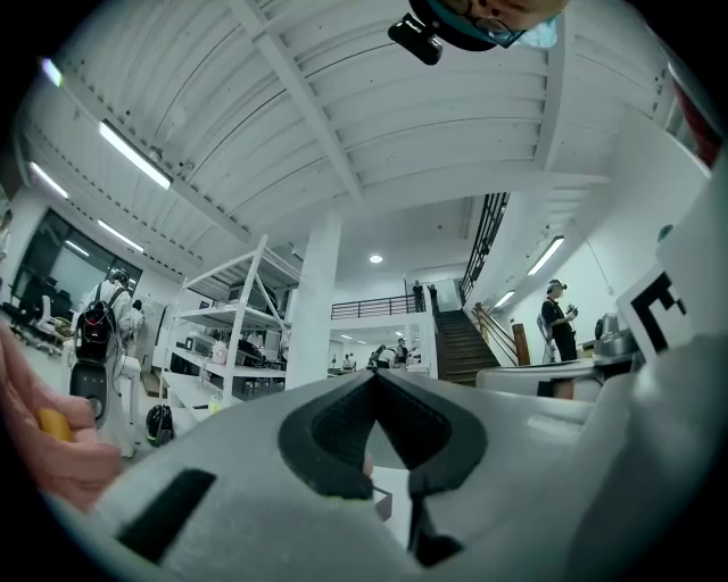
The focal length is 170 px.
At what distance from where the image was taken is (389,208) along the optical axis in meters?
1.730

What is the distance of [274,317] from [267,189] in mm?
1575

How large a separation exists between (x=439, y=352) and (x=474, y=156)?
2.785 metres

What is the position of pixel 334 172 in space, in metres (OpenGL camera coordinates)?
(-0.349, 1.238, -1.611)

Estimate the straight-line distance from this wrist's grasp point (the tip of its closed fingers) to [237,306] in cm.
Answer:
125.3

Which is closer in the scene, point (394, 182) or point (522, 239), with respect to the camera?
point (394, 182)

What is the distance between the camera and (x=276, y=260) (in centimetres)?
133.6

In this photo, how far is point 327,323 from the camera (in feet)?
4.732

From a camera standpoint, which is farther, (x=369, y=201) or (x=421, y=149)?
(x=369, y=201)

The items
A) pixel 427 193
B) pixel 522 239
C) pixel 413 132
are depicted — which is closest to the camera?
pixel 413 132

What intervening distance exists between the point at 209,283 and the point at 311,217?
1.498 m

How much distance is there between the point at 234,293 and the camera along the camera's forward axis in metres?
1.146

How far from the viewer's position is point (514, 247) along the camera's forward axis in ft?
7.958

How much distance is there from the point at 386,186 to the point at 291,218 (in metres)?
1.311

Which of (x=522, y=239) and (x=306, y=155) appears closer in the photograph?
(x=306, y=155)

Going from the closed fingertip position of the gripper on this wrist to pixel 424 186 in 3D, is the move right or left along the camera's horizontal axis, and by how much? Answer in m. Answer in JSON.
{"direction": "right", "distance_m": 0.575}

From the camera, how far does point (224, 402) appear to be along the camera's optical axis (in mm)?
721

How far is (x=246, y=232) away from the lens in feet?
7.662

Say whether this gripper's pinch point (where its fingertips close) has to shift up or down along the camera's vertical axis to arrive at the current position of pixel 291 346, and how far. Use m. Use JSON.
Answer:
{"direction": "down", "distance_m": 0.402}

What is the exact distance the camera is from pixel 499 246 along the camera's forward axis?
8.665 feet

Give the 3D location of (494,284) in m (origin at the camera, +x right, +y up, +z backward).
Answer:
(3.164, 0.086, -3.742)

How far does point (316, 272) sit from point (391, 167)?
1306 millimetres

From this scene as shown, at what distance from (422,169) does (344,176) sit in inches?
32.28

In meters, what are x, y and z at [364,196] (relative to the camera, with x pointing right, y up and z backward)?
(-0.035, 1.014, -1.754)

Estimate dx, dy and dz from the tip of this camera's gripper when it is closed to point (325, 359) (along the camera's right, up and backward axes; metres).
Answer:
(-0.352, -0.537, -1.220)

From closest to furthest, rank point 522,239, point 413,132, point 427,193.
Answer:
point 413,132 < point 427,193 < point 522,239

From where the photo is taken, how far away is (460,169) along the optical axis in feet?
4.761
